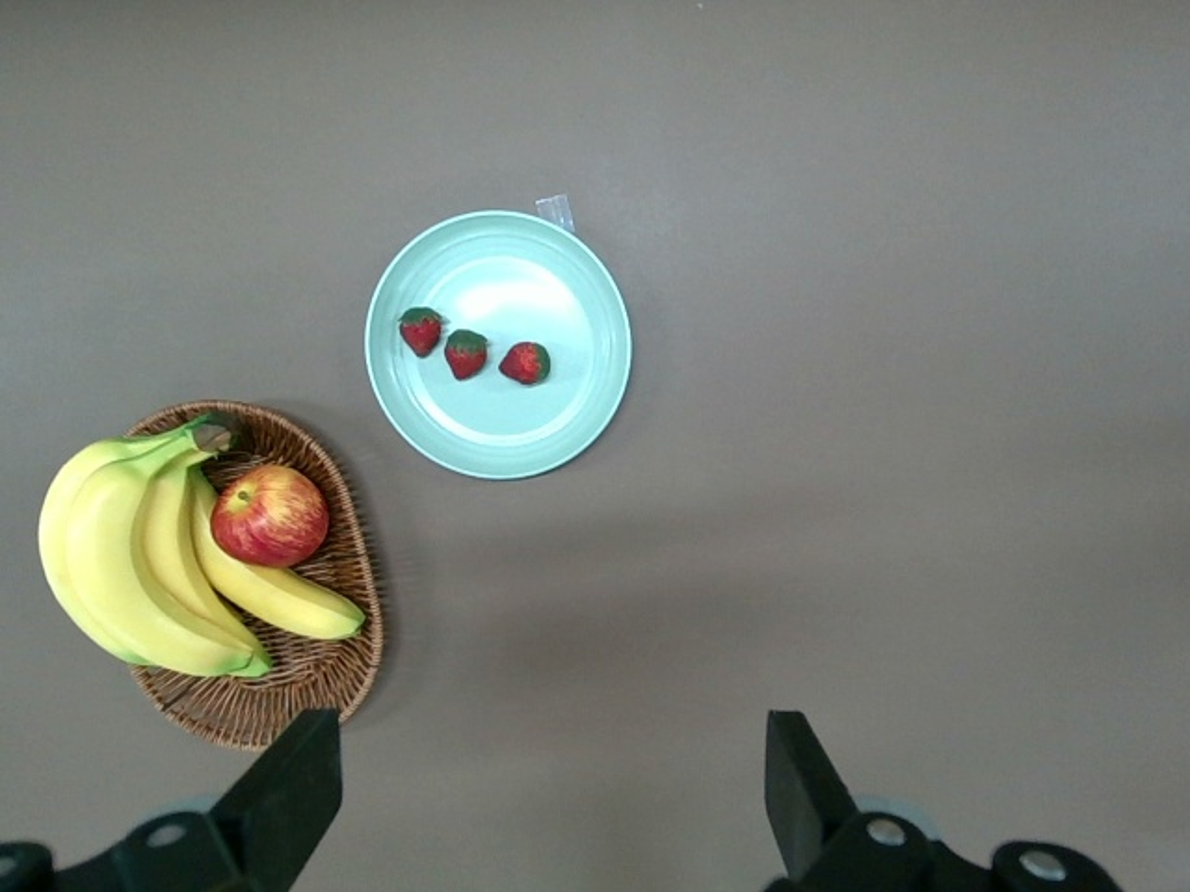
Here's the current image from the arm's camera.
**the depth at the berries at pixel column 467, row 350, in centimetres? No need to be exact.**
53 cm.

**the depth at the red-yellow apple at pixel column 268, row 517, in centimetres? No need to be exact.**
51 cm.

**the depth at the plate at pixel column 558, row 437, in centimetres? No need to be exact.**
56 cm.

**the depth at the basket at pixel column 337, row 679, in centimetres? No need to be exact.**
58 cm.

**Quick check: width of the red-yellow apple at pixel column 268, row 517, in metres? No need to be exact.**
0.07 m.

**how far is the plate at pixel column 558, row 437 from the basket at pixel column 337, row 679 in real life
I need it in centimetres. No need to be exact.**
26 cm.

